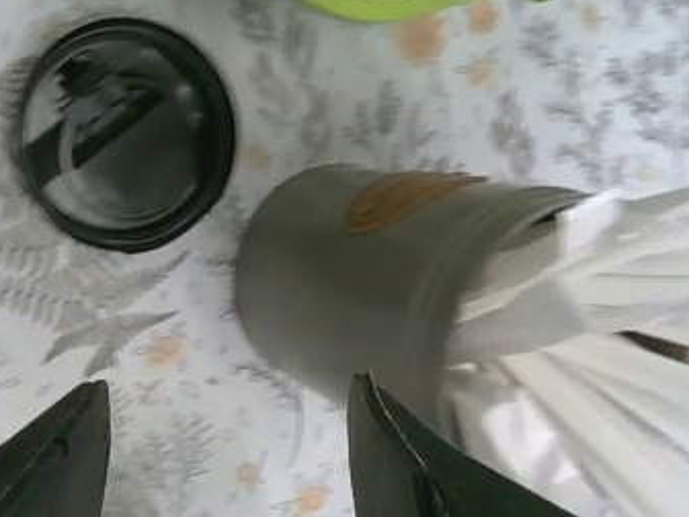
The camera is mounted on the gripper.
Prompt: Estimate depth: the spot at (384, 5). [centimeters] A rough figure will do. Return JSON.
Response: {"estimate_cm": 29}

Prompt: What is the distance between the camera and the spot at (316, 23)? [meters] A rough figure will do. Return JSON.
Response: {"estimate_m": 0.37}

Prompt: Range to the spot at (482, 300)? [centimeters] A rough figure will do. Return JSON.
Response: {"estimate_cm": 24}

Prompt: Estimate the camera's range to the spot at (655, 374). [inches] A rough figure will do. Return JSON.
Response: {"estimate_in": 10}

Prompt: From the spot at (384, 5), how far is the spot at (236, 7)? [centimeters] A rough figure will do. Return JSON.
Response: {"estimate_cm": 8}

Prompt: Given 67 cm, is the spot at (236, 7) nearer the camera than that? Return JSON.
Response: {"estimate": true}

